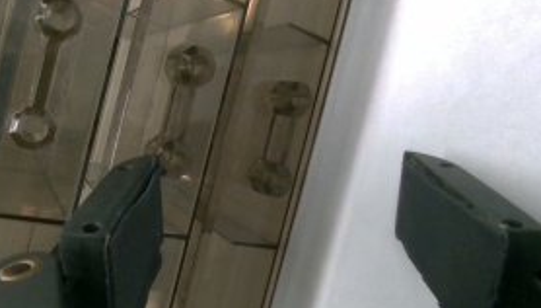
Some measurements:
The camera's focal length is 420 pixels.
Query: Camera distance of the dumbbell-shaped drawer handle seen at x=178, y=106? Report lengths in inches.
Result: Around 4.5 inches.
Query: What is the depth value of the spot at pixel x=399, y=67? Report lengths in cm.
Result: Looks like 12.6 centimeters.
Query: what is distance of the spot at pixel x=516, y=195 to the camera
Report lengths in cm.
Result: Maybe 9.5 centimeters.
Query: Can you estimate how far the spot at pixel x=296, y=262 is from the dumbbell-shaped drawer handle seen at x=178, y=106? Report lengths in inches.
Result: It comes to 2.6 inches.
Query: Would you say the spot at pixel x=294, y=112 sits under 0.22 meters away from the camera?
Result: Yes
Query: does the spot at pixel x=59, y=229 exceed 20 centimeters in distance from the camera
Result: No
